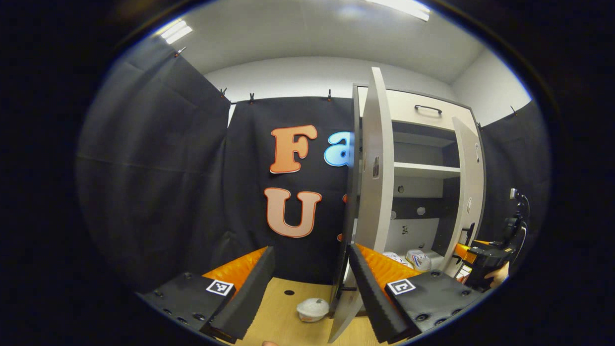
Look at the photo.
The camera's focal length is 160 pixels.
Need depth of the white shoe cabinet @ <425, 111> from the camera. Somewhere near 0.423 meters.
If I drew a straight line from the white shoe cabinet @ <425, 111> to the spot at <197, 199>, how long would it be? Close to 1.053 meters.
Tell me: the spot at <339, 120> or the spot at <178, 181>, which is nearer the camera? It's the spot at <178, 181>.
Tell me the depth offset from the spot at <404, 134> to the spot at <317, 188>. The spot at <317, 188> is 0.286 meters farther back.
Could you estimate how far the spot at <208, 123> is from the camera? The camera is 0.661 meters from the spot at <208, 123>.
